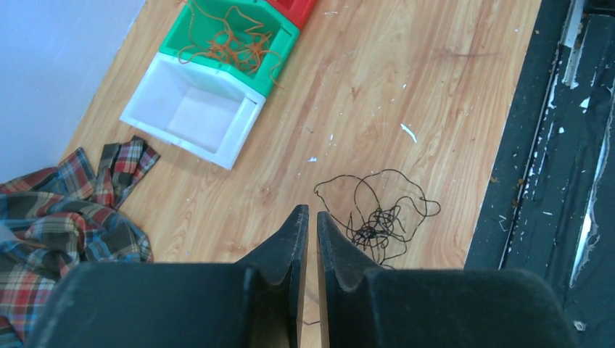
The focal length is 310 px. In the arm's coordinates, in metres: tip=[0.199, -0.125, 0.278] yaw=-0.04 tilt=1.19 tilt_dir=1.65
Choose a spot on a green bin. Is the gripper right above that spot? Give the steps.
Green bin: pixel (290, 36)
Going straight down, the gripper lands at: (375, 254)
Gap right in the image ≈ -0.109 m
Gap up in the image ≈ 0.320 m
Image right, in the arm's axes = (cos(yaw), sin(yaw)) = (cos(-0.04), sin(-0.04)) = (0.999, -0.040)
Image up, in the arm's axes = (-sin(yaw), cos(yaw)) = (0.040, 0.999)
Move = gap right × image right + gap up × image up = -0.109 × (0.999, -0.040) + 0.320 × (0.040, 0.999) = (-0.096, 0.324) m
Goal = tip + move = (0.199, -0.125) + (-0.096, 0.324) = (0.103, 0.199) m
Distance to move = √((-0.096)² + 0.324²) = 0.338 m
Lined up (within 0.02 m)? 0.338 ≥ 0.02, so no
